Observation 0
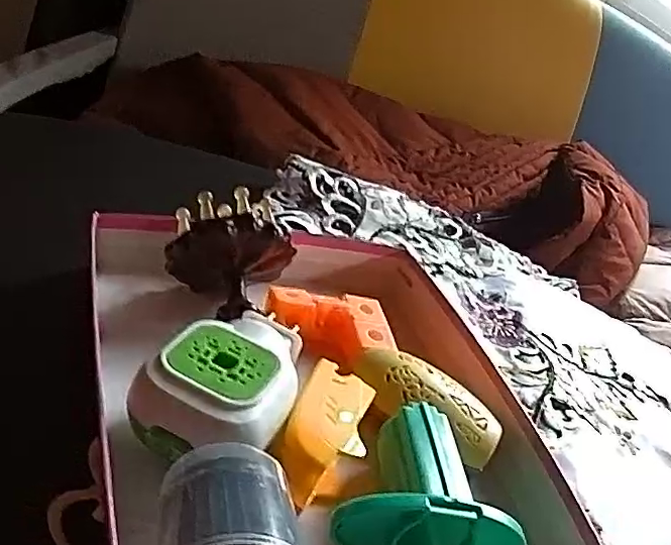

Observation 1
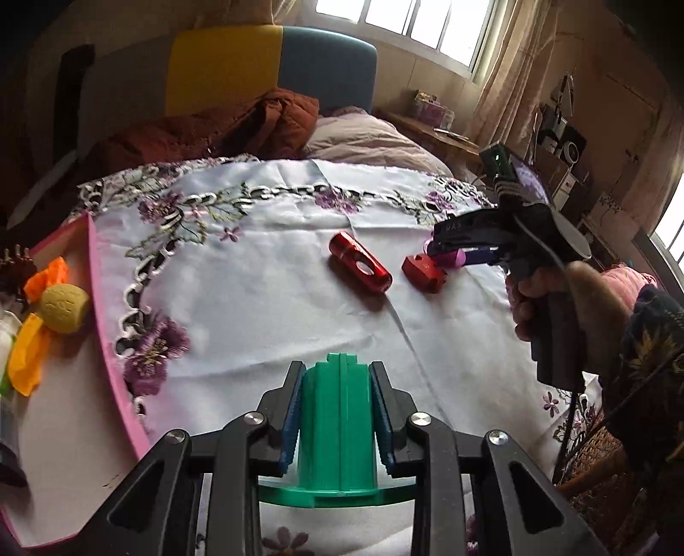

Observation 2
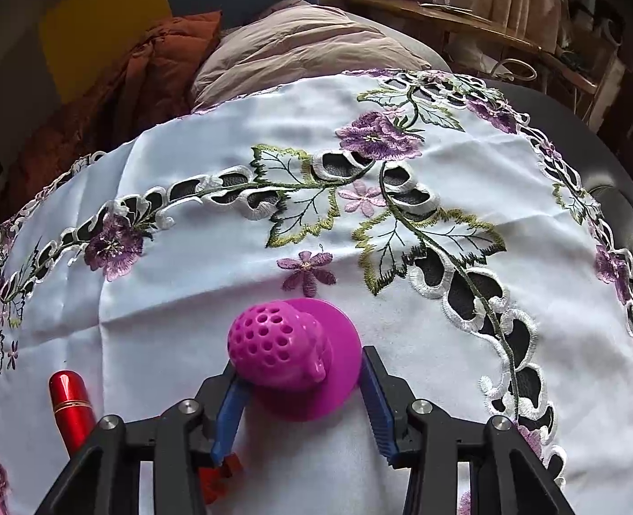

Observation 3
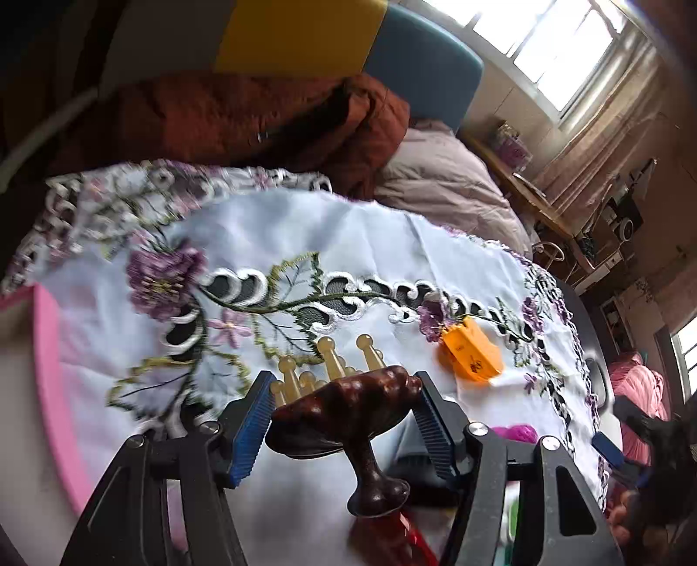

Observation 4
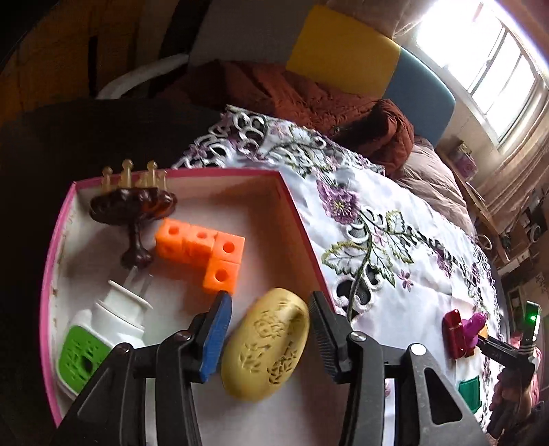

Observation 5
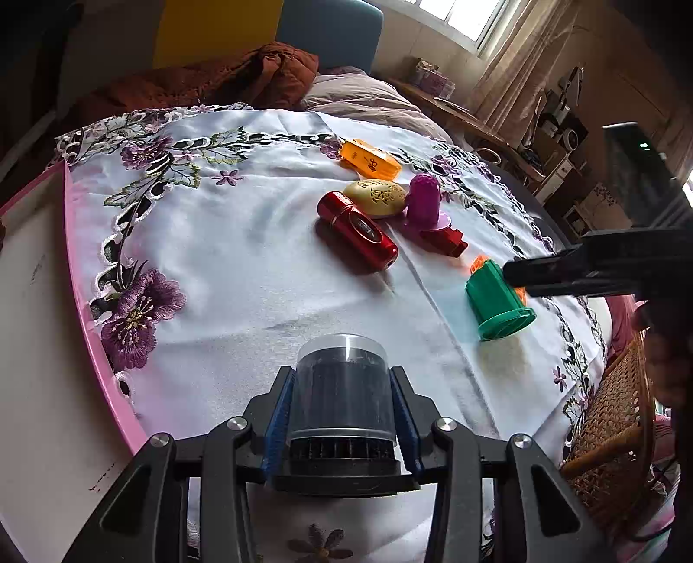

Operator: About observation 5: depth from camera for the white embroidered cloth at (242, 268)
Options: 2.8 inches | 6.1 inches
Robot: 6.1 inches
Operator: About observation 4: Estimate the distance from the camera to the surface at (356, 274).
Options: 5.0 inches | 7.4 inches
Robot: 7.4 inches
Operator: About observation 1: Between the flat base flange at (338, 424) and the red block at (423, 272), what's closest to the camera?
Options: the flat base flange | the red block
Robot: the flat base flange
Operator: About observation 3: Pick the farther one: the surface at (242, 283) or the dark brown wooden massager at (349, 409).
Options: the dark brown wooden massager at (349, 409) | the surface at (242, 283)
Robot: the surface at (242, 283)
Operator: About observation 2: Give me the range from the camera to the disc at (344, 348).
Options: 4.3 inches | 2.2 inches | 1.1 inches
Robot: 4.3 inches
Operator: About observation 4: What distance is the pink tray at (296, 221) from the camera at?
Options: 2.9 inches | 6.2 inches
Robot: 6.2 inches
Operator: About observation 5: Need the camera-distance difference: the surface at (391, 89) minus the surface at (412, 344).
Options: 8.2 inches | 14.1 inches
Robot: 14.1 inches
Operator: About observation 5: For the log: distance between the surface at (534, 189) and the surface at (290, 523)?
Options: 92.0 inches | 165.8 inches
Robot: 92.0 inches
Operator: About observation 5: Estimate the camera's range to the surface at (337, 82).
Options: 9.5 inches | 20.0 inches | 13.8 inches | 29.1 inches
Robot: 20.0 inches
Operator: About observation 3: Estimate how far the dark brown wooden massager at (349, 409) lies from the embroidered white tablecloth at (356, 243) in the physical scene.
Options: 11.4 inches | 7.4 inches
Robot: 7.4 inches
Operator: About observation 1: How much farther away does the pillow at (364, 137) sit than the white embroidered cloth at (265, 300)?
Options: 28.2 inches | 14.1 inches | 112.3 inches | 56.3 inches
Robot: 14.1 inches
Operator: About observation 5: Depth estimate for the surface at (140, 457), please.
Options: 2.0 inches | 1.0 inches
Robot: 2.0 inches
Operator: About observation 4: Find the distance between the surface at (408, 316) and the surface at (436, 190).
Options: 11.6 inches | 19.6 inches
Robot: 19.6 inches
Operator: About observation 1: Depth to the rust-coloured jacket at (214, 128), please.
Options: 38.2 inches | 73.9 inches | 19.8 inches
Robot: 19.8 inches
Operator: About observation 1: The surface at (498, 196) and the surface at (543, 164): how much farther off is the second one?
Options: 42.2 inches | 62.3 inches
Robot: 42.2 inches
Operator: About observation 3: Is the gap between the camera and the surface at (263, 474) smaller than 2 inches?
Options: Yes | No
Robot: No
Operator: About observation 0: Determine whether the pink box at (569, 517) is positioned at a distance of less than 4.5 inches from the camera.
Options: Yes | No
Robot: No
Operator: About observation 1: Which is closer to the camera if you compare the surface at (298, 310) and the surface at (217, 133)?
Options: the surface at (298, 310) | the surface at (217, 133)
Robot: the surface at (298, 310)
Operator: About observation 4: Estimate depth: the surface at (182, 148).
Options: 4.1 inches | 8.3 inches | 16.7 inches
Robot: 8.3 inches
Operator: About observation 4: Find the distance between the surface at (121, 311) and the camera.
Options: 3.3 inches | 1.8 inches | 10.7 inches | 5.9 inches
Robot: 3.3 inches
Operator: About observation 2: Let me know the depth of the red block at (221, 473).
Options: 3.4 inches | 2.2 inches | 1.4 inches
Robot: 3.4 inches
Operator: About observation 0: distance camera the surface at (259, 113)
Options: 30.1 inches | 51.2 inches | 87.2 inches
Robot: 30.1 inches
